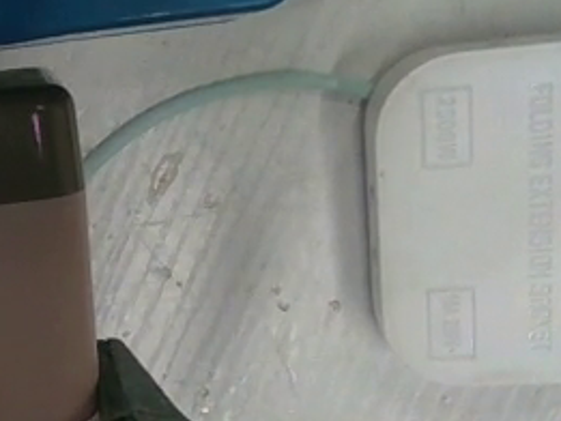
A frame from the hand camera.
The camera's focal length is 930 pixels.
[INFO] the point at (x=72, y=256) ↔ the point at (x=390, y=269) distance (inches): 3
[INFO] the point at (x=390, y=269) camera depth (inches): 7
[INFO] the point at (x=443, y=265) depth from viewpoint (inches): 7
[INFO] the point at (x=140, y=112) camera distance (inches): 7
